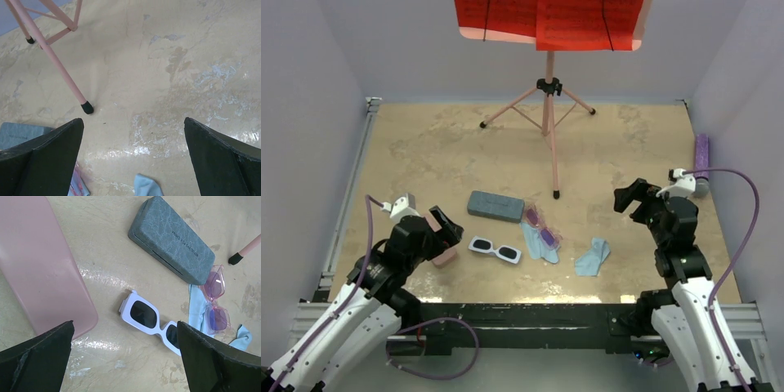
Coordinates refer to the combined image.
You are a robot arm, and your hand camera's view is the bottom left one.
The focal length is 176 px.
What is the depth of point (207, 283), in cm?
34.3
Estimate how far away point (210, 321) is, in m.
0.361
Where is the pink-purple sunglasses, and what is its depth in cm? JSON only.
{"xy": [218, 319], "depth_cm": 35.6}
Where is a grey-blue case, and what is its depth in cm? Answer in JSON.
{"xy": [170, 241], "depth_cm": 26.0}
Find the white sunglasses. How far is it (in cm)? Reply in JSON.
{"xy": [144, 314], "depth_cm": 26.0}
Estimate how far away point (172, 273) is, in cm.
31.3
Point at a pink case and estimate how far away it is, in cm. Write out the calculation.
Location: (32, 261)
Endpoints: (6, 278), (67, 244)
Apparent size = sqrt((67 - 6)^2 + (278 - 244)^2) = 70 px
Actual size ≈ 6.8 cm
Depth = focal length * actual size / apparent size = 176 * 6.8 / 70 = 17.1 cm
